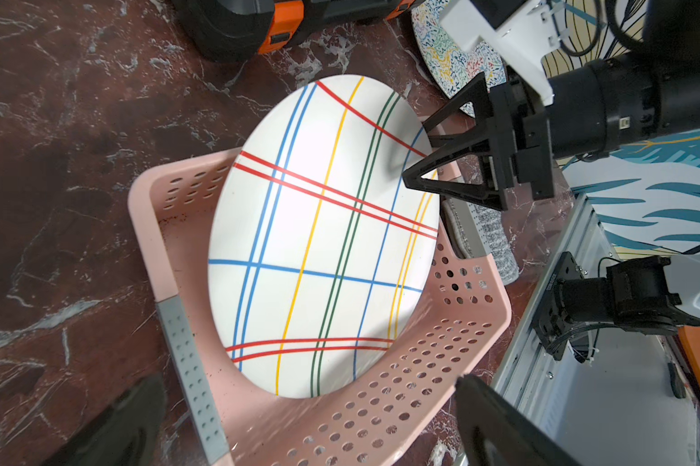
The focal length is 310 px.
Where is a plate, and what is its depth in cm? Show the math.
Pixel: (322, 249)
Edge pixels: (276, 394), (369, 78)
Size in pixels = sqrt((369 - 276)^2 + (394 - 78)^2) = 329 px
Real size: about 24.1 cm
Distance = focal length * real size / size in pixels = 310 * 24.1 / 329 = 22.7 cm
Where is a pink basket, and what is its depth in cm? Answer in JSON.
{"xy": [330, 439], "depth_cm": 23.3}
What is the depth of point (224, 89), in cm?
29.6
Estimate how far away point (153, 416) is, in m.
0.090
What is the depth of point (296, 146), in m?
0.214
